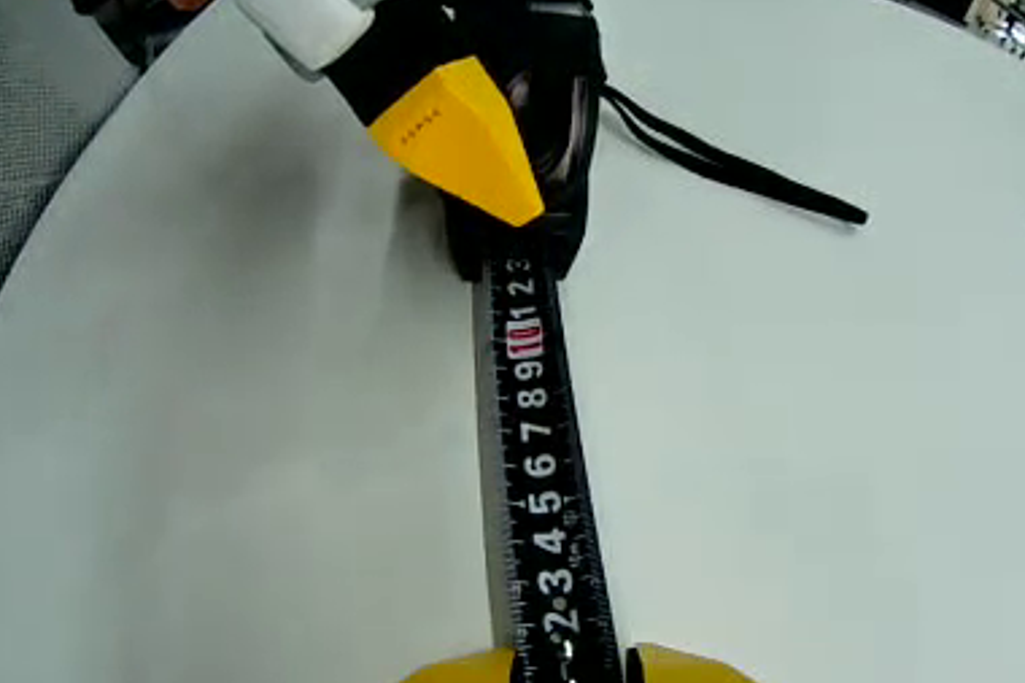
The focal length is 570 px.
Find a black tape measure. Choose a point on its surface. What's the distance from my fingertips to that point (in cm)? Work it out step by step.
Where the fingertips would meet: at (597, 642), depth: about 12.5 cm
Black tape measure: at (557, 589), depth: about 12.3 cm
Ahead = object depth - fingertip depth = 12.3 - 12.5 = -0.2 cm
Right of the fingertips: about -0.9 cm
Down from the fingertips: about -1.5 cm
Total distance = sqrt(ahead^2 + right^2 + down^2) = sqrt((-0.2)^2 + (-0.9)^2 + (-1.5)^2) = 1.8 cm
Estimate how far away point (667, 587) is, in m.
0.14
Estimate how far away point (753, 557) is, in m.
0.14
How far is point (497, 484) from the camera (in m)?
0.14
